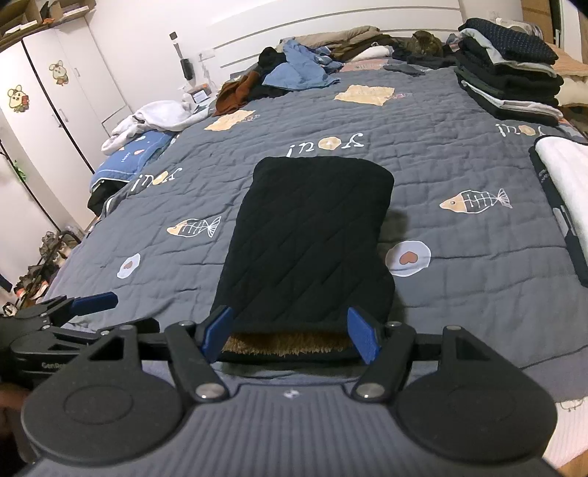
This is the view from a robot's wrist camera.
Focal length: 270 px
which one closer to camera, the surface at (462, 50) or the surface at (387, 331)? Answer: surface at (387, 331)
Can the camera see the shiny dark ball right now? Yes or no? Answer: no
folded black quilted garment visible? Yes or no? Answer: yes
